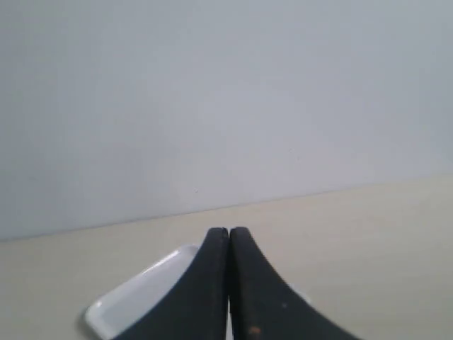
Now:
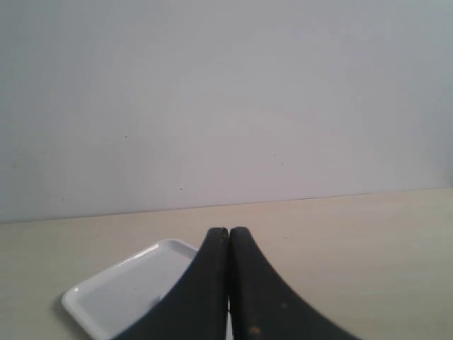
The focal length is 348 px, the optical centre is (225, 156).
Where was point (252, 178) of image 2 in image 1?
[267, 176]
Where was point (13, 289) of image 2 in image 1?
[37, 306]
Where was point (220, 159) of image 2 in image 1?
[233, 159]
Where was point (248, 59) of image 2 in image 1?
[253, 55]
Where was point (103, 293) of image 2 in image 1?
[126, 306]
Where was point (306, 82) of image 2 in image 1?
[316, 73]
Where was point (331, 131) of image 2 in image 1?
[346, 121]
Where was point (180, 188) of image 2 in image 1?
[196, 191]
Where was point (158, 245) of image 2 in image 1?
[177, 252]
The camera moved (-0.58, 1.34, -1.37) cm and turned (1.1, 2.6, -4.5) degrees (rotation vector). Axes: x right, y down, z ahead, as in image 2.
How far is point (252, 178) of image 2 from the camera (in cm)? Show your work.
Same point in image 1: (267, 176)
Lens distortion: small
Corrected for the turn = (267, 176) rotated by (-1.1, -2.6, 4.5) degrees = (249, 185)
Disparity in y = 185 − 178 = 7 px, too small to triangulate
Depth by eye ≈ 71.6 cm
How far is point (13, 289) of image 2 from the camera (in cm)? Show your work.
Same point in image 1: (37, 306)
Lens distortion: small
Corrected for the turn = (37, 306) rotated by (-1.1, -2.6, 4.5) degrees = (2, 302)
Disparity in y = 302 − 289 = 13 px
Pixels from centre = 302 − 156 = 146 px
Depth = (focal length × move down − pixels from centre × move ahead) ÷ disparity = (348 × 1.34 − 146 × (-1.37)) ÷ 13 = (466.32 − (-200.02)) ÷ 13 = 666.34 ÷ 13 = 51.3 cm
